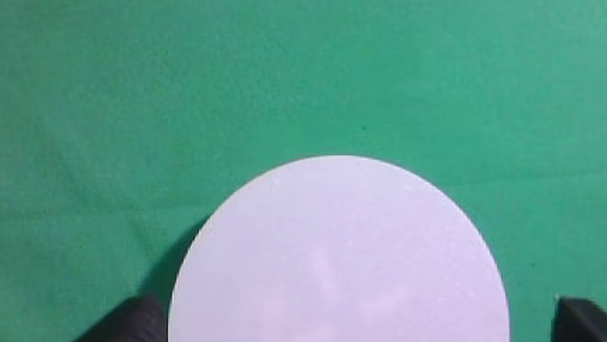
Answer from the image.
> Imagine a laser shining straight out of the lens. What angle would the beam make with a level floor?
73°
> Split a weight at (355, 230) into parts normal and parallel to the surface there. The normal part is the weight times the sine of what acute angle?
84°
